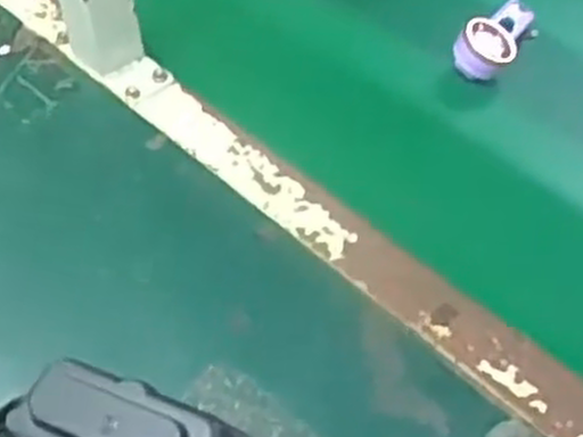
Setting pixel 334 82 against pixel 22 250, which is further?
pixel 334 82

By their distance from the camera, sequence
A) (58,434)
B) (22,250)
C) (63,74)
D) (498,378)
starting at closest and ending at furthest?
(58,434)
(498,378)
(22,250)
(63,74)

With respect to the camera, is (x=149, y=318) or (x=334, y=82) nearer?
(x=149, y=318)

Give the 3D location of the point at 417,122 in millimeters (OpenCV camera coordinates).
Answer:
(94, -72, 672)

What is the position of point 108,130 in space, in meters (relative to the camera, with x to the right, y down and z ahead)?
(-0.120, -0.058, 0.594)

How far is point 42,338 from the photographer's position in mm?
499

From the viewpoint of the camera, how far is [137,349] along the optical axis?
491mm

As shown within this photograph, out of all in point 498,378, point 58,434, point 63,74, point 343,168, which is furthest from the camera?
point 343,168

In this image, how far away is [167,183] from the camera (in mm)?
562

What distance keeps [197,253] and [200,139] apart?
9.4cm

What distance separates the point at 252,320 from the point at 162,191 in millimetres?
110

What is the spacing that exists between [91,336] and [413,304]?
0.181m

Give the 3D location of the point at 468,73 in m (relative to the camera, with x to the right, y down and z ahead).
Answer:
(0.123, -0.101, 0.622)

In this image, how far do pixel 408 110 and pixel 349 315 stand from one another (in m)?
0.231

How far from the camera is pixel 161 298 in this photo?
0.513m

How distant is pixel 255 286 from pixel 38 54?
0.860ft

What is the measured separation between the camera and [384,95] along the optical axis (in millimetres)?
690

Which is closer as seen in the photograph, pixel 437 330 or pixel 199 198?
pixel 437 330

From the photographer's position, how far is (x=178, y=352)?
19.23 inches

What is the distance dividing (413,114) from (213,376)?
28.8cm

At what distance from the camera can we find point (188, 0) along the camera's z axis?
2.581ft

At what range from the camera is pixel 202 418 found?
1.355 ft

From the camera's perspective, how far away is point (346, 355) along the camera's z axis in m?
0.486
